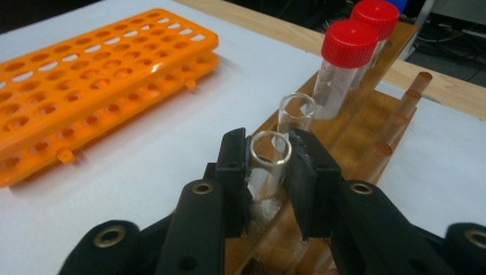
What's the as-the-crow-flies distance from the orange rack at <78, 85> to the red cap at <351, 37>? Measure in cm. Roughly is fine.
22
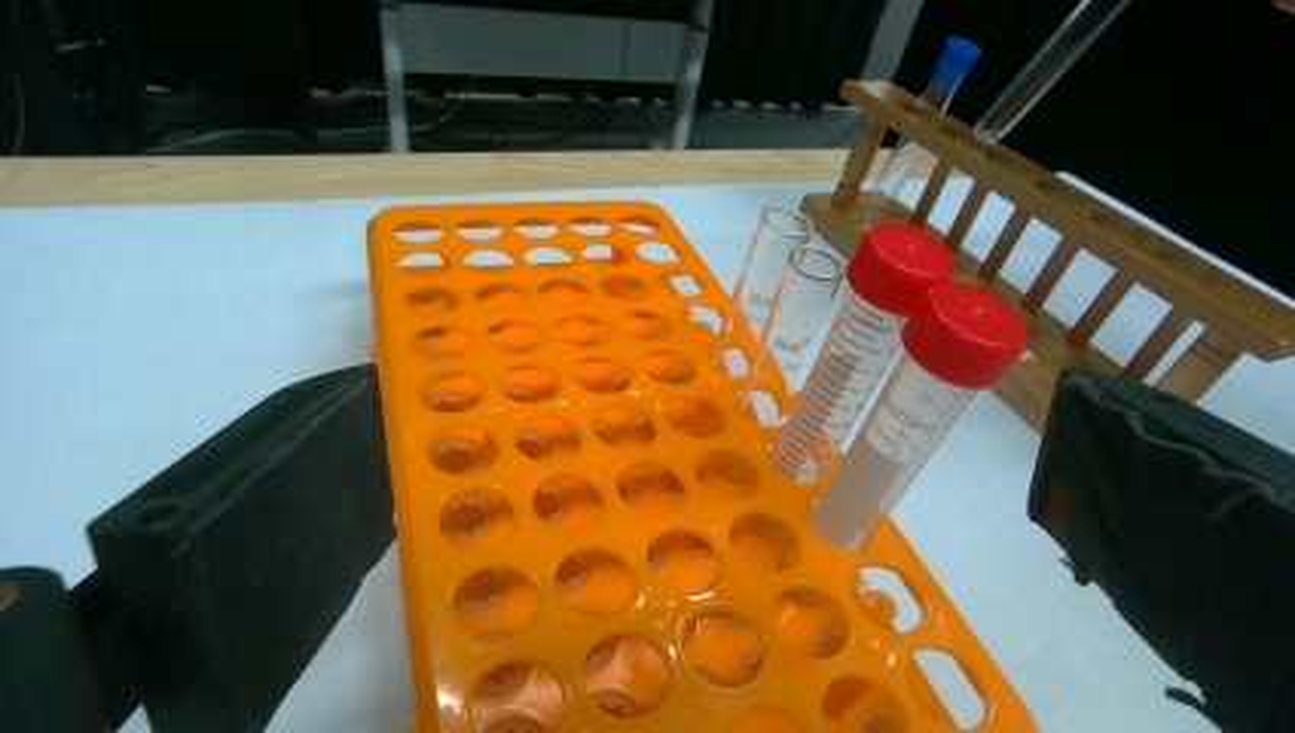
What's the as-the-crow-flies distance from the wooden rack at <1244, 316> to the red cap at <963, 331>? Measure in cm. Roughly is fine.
18
